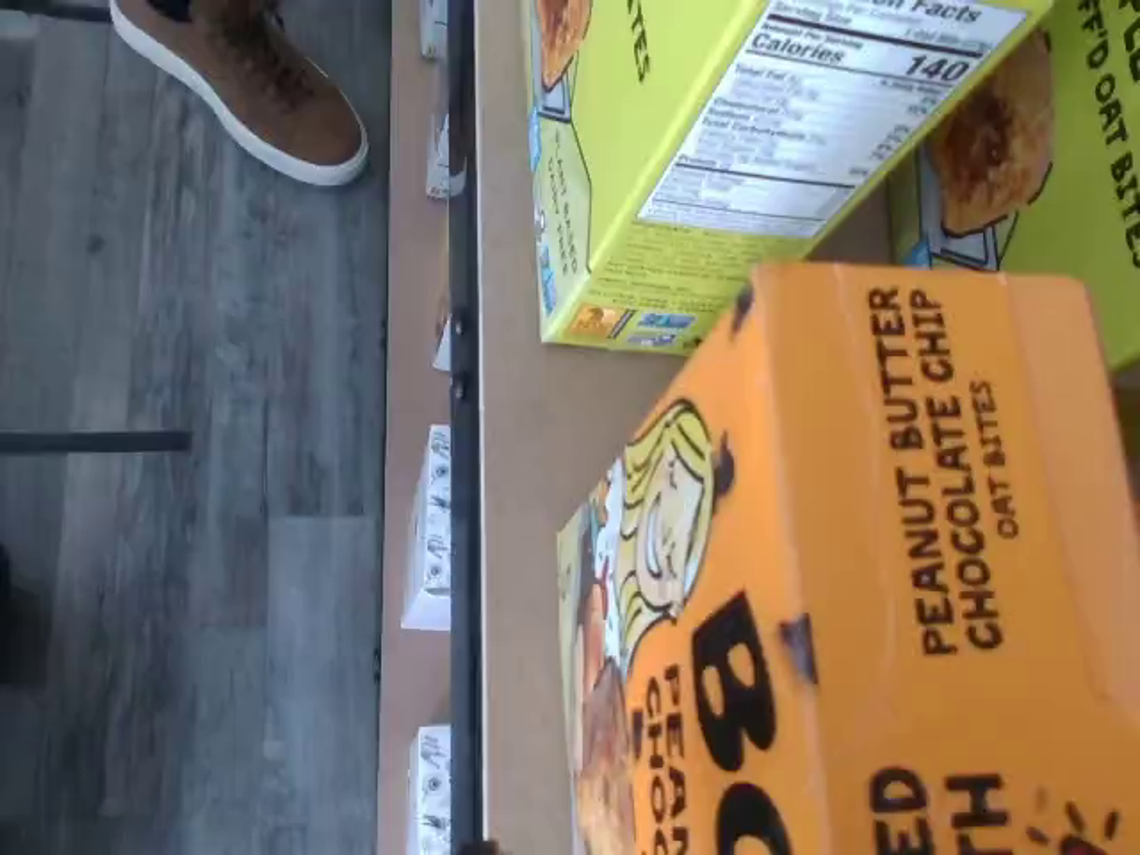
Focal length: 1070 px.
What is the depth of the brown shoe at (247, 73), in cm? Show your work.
Physical size: about 10.1 cm
Edges: (214, 111), (282, 34)
Apparent size = sqrt((282 - 214)^2 + (111 - 34)^2) = 103 px
Depth = focal length * physical size / apparent size = 1070 * 10.1 / 103 = 104.9 cm
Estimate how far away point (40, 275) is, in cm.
100.8
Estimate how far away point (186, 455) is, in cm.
98.0
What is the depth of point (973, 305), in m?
0.141
